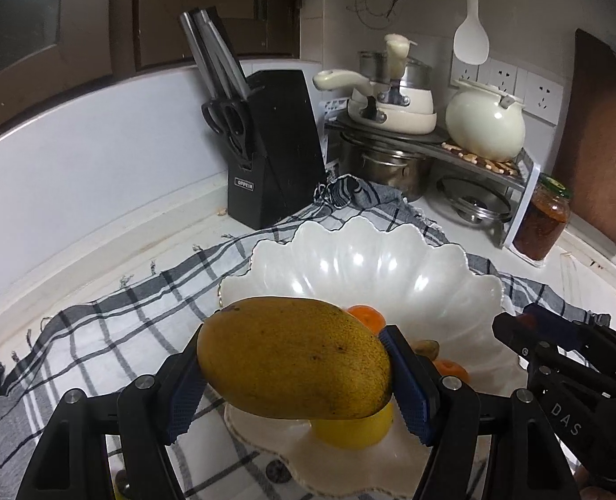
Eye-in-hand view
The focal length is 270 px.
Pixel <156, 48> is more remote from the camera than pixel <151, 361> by 61 mm.
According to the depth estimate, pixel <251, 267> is 259 mm from the camera.
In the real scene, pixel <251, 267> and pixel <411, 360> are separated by 199 mm, point to point.
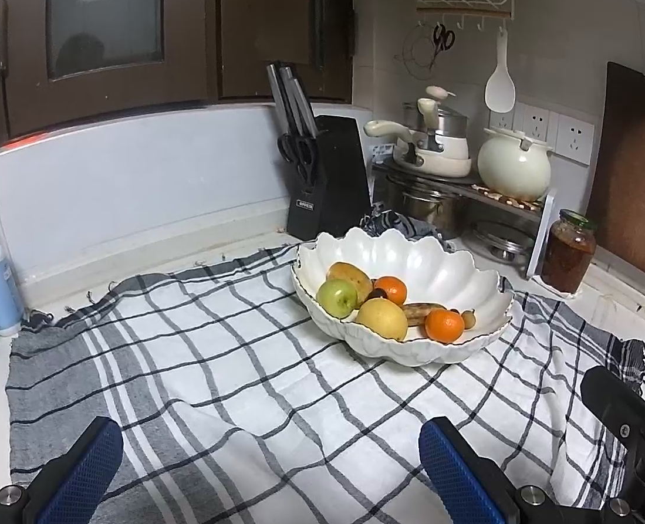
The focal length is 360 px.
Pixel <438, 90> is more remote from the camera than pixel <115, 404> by 395 mm.
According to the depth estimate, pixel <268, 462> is 263 mm from the camera.
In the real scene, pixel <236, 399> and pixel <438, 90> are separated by 710 mm, point to point.
